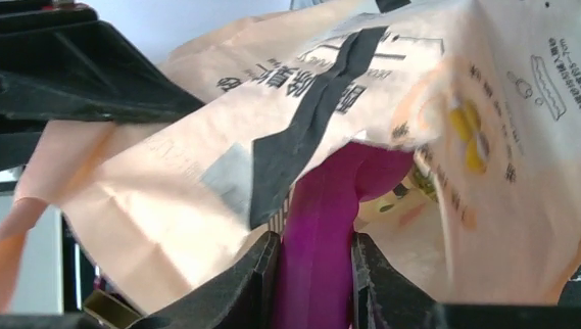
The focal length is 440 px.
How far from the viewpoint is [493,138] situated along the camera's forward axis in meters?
0.128

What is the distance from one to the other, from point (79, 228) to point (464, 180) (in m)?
0.131

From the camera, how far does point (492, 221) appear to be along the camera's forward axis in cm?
12.4

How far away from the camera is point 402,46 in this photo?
0.138 metres

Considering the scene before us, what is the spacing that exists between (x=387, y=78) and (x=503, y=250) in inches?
2.46

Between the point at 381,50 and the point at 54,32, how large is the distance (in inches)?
6.19

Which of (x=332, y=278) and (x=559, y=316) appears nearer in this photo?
(x=559, y=316)

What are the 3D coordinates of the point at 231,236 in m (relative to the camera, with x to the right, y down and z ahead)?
(-0.017, 0.022, 0.134)

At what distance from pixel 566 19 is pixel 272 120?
0.113 meters

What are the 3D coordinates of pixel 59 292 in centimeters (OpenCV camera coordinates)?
(-131.9, 74.2, 265.2)

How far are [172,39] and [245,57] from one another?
0.627 metres

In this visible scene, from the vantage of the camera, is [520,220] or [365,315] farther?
[520,220]

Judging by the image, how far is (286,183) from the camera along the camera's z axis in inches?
5.03

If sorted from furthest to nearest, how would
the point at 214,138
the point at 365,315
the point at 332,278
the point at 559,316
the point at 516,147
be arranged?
the point at 214,138, the point at 516,147, the point at 332,278, the point at 365,315, the point at 559,316

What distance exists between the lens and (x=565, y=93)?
0.469 feet

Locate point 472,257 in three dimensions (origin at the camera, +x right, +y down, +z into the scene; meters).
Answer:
(0.051, 0.026, 0.118)

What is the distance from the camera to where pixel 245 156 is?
0.148 meters

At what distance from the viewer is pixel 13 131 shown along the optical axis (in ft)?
0.655

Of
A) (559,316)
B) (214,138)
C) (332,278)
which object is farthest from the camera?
(214,138)

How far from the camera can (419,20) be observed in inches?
5.71

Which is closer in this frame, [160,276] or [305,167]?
[305,167]

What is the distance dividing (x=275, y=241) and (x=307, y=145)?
0.030 m

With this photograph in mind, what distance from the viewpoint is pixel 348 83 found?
13.8cm
